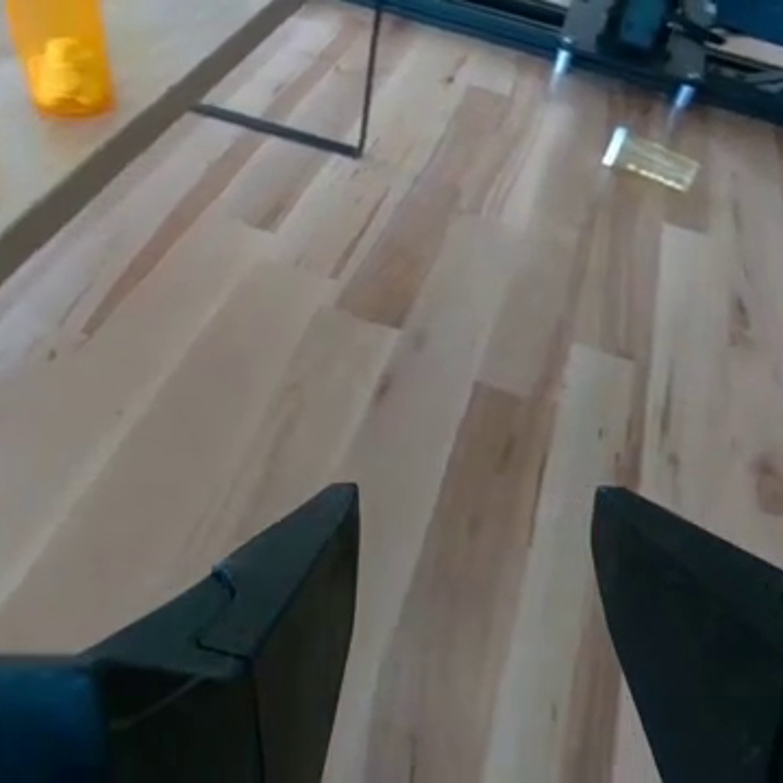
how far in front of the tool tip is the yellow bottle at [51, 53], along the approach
11.0 cm

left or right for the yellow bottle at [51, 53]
left

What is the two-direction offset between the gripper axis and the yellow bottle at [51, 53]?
11.1 cm to the left, then 7.8 cm up

